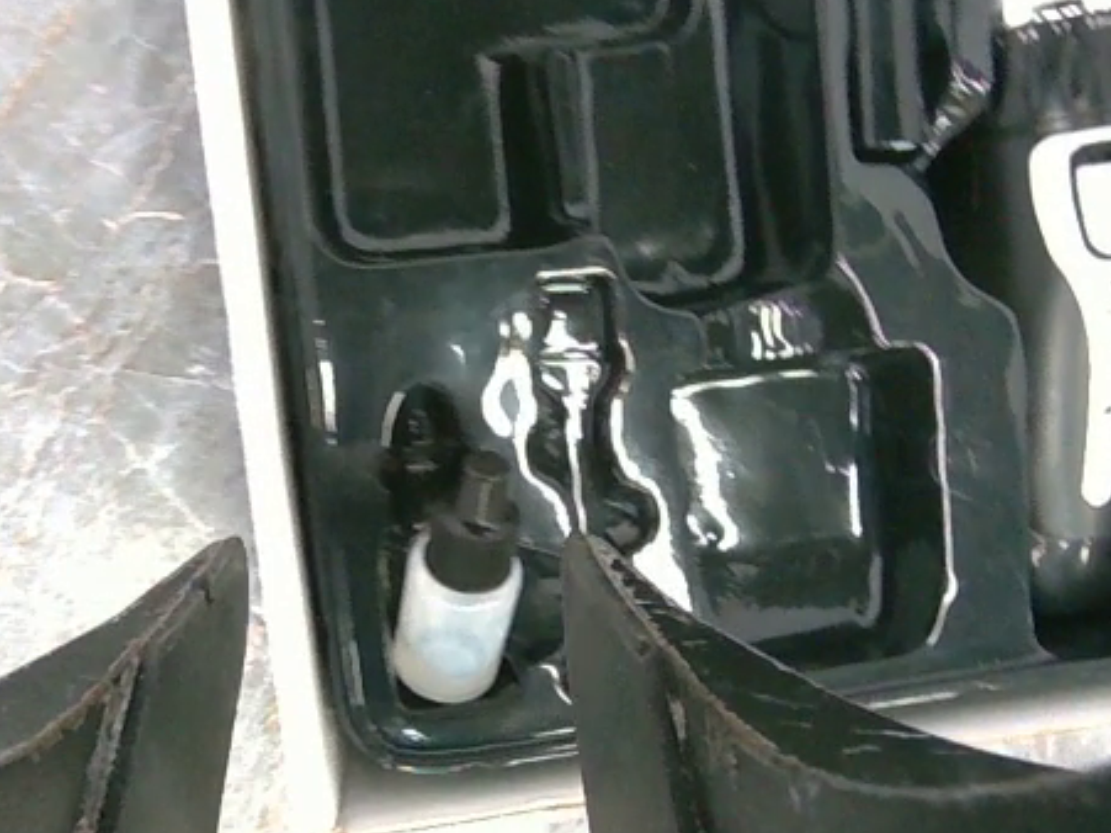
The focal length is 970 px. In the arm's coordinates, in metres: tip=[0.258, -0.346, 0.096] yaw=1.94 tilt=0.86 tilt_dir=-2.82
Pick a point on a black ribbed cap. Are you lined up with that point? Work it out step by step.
Black ribbed cap: pixel (469, 550)
Spot straight below the gripper: (397, 537)
Error right in the picture ≈ 0.013 m
Error up in the picture ≈ -0.002 m
Picture right, in the arm's axes = (cos(yaw), sin(yaw)) = (cos(1.94), sin(1.94)) = (-0.361, 0.933)
Picture up, in the arm's axes = (-sin(yaw), cos(yaw)) = (-0.933, -0.361)
Move = error right · picture right + error up · picture up = 0.013 · (-0.361, 0.933) + (-0.002) · (-0.933, -0.361) = (-0.003, 0.013) m
New position = tip + move = (0.258, -0.346) + (-0.003, 0.013) = (0.255, -0.333) m
Distance to move = √((-0.003)² + 0.013²) = 0.013 m
Lined up (within 0.02 m)? 0.013 < 0.02, so yes
